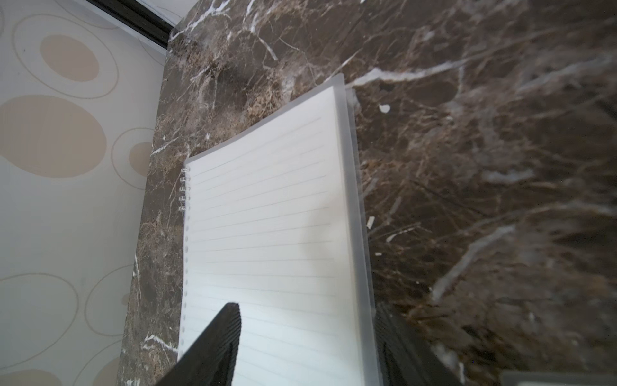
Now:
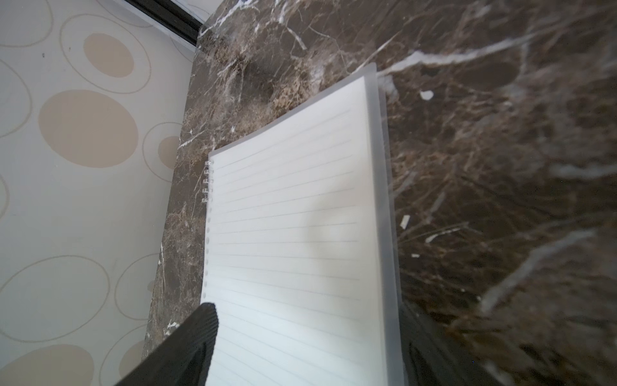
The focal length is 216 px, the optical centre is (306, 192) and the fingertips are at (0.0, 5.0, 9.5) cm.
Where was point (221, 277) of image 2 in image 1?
[202, 285]
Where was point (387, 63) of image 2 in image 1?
[350, 77]
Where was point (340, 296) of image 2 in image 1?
[317, 294]
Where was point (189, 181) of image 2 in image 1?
[163, 189]
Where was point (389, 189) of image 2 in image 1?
[358, 194]
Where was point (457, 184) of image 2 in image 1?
[411, 189]
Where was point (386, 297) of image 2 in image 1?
[360, 294]
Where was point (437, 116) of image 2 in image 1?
[393, 128]
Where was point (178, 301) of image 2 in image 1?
[156, 313]
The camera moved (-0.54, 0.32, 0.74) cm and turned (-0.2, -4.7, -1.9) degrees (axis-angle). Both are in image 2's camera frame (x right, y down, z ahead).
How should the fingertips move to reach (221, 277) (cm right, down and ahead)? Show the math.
Match in image 1: (202, 285)
Lens distortion: small
Corrected for the turn = (202, 285) rotated by (0.2, 4.7, 1.9) degrees = (220, 278)
Shift in x = 220 - 221 = -1 px, too small to triangulate
Estimated depth: about 20.0 cm
Right of the camera: about -7.8 cm
Down from the camera: about 7.3 cm
Offset = (right, down, depth) - fingertips = (-7.8, 7.3, 20.0) - (0.0, 5.0, 9.5) = (-7.8, 2.3, 10.5) cm
Would closing now pinch that exact spot? no
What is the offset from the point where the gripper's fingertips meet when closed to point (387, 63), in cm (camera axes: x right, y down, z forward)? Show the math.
Match in image 1: (350, 77)
Lens distortion: small
Corrected for the turn = (350, 77) rotated by (0.2, 4.7, 1.9) degrees = (373, 75)
Shift in x = 373 - 387 = -14 px
Pixels from centre = 373 - 306 = 67 px
Depth = (focal length * move right - pixels from centre * move ahead) / shift = (216 * (-0.54) - 67 * 0.74) / (-14) = (-116.64 - 49.58) / (-14) = -166.22 / (-14) = 11.9 cm
Right of the camera: about 4.5 cm
Down from the camera: about -6.7 cm
Offset = (right, down, depth) - fingertips = (4.5, -6.7, 11.9) - (0.0, 5.0, 9.5) = (4.5, -11.7, 2.4) cm
Would closing now pinch that exact spot? no
